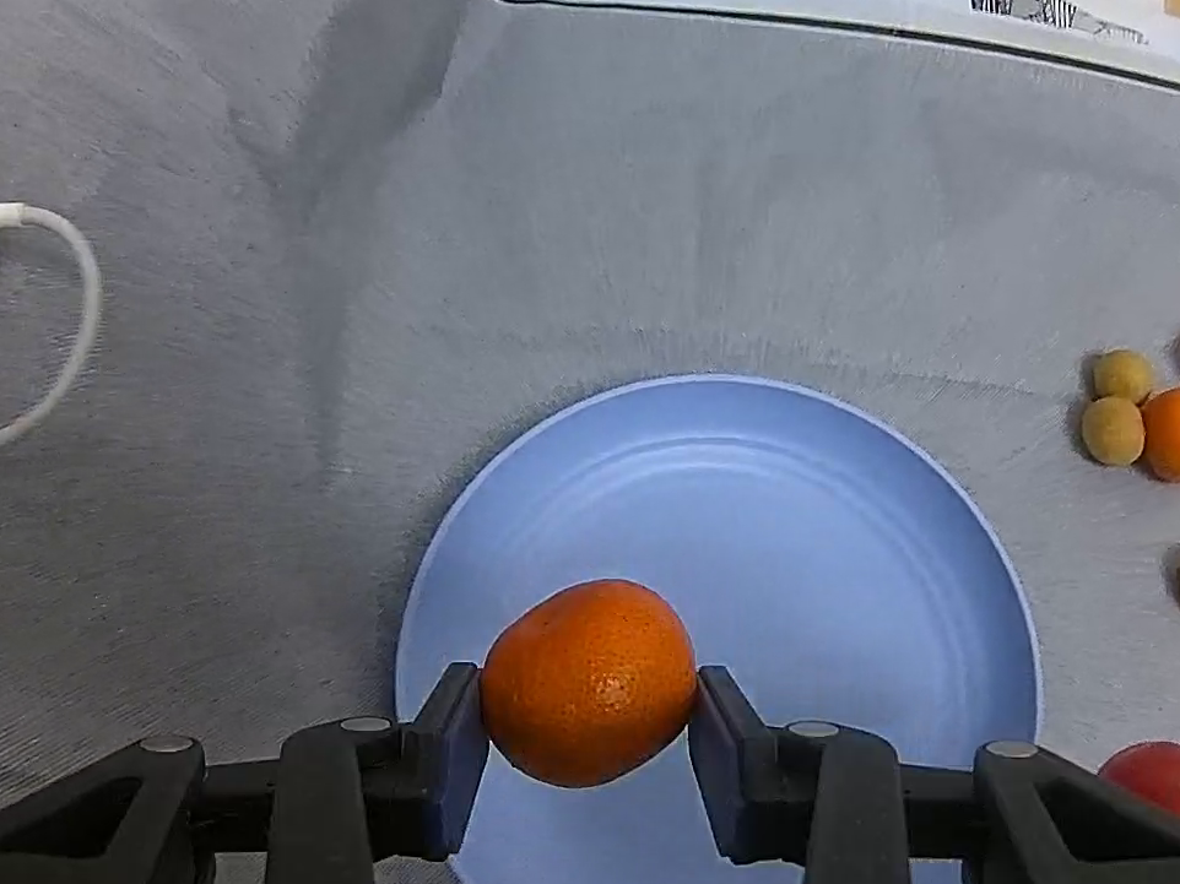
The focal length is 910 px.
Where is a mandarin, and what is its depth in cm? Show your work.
Position in the image: (589, 684)
Edges: (495, 742), (683, 627)
Size in the image = √((683 − 495)² + (742 − 627)²) = 220 px
Physical size ≈ 3.4 cm
Depth = focal length × physical size ÷ size in the image = 910 × 3.4 ÷ 220 = 14.1 cm
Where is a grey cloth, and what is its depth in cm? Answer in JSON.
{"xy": [620, 200], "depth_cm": 35.6}
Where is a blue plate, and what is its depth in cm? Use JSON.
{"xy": [742, 506], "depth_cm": 29.7}
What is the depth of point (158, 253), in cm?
21.6
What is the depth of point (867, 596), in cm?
28.7
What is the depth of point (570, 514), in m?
0.289
